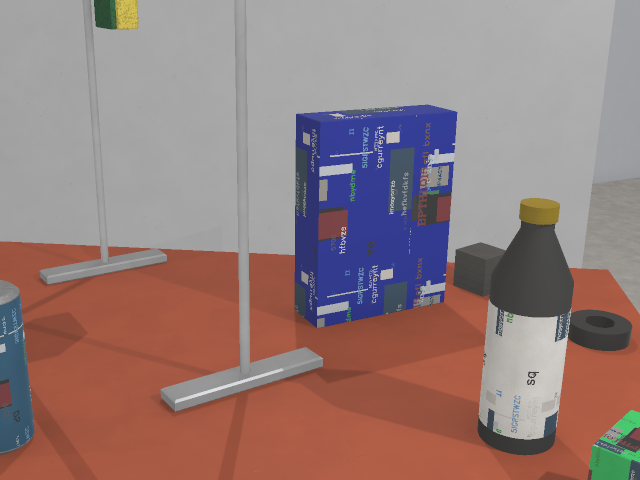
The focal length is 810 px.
Find the real distance, not the image one, between the cube located at (476, 267) and the bottle located at (526, 336).
[a] 101 millimeters [b] 360 millimeters [c] 679 millimeters [d] 191 millimeters
-> [b] 360 millimeters
Would you say the cube located at (476, 267) sits under 600 millimeters away from the camera?
[a] No [b] Yes
-> [a] No
If I'm looking through this camera, how far away is the box located at (372, 211)?
[a] 1922 millimeters [b] 4194 millimeters [c] 404 millimeters [d] 881 millimeters
-> [d] 881 millimeters
please estimate depth for point (629, 343)
[a] 865 millimeters [b] 1819 millimeters
-> [a] 865 millimeters
How far into the scene is point (539, 436), counting from the camera?
[a] 658 millimeters [b] 1060 millimeters [c] 409 millimeters
-> [a] 658 millimeters
Quick check: how far is point (331, 292) from the box located at (372, 211)?
[a] 28 millimeters [b] 99 millimeters [c] 187 millimeters [d] 53 millimeters
-> [b] 99 millimeters
What's the depth of point (489, 353) in this frame?
[a] 659 millimeters [b] 935 millimeters
-> [a] 659 millimeters
What's the length of the vector from point (313, 251) to point (629, 343)?
[a] 629 millimeters [b] 198 millimeters [c] 353 millimeters [d] 1121 millimeters
-> [c] 353 millimeters
